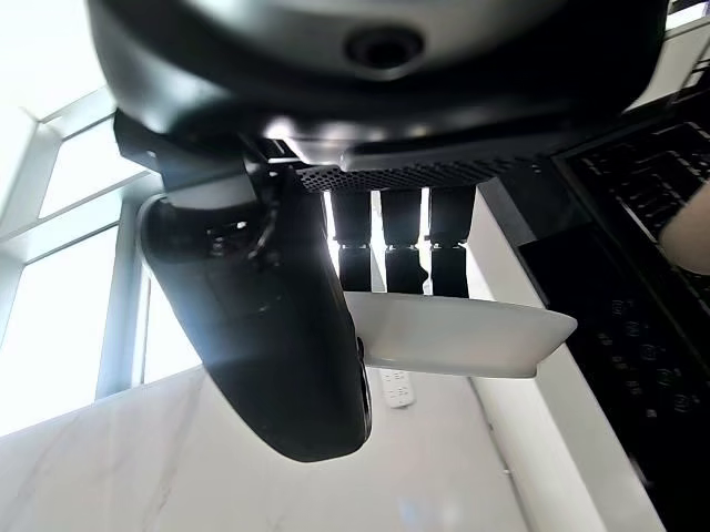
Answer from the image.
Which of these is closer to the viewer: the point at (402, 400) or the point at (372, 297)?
point at (372, 297)
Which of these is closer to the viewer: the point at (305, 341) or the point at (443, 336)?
point at (305, 341)
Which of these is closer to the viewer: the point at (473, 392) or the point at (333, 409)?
point at (333, 409)
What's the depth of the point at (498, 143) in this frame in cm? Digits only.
5.2
